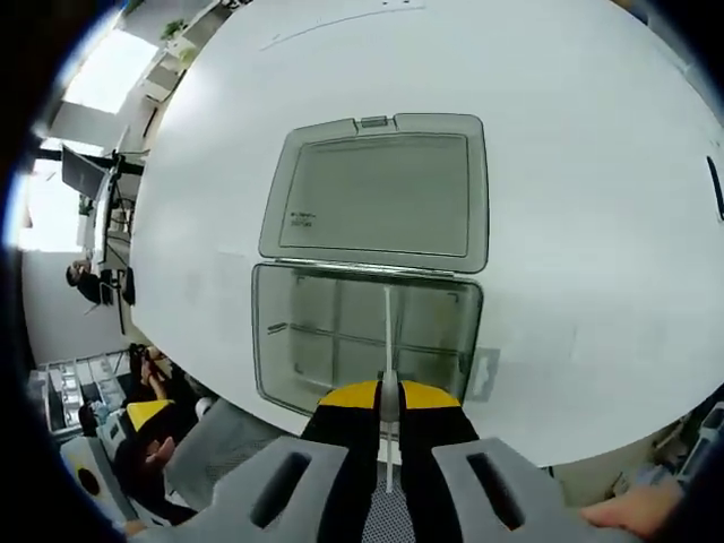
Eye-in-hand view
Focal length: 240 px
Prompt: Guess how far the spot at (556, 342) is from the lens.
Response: Somewhere near 15.1 centimetres.

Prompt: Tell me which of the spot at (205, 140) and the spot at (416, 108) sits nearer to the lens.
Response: The spot at (416, 108), it seems.

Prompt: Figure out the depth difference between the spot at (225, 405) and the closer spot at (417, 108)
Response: It's 7.4 centimetres deeper.

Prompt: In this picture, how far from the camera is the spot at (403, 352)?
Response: Somewhere near 18.4 centimetres.

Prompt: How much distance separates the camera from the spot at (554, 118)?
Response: Depth: 14.0 centimetres.

